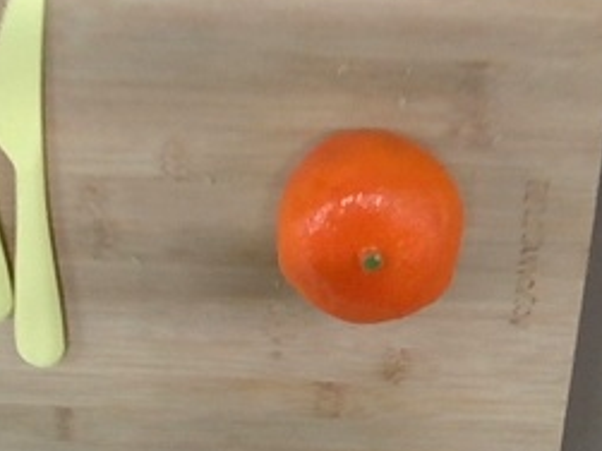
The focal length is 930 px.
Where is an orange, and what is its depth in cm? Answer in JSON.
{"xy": [370, 209], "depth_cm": 33.6}
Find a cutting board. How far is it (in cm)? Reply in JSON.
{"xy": [195, 75], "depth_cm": 37.7}
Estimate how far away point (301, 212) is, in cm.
34.5
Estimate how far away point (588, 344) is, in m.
0.429
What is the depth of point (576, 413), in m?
0.439
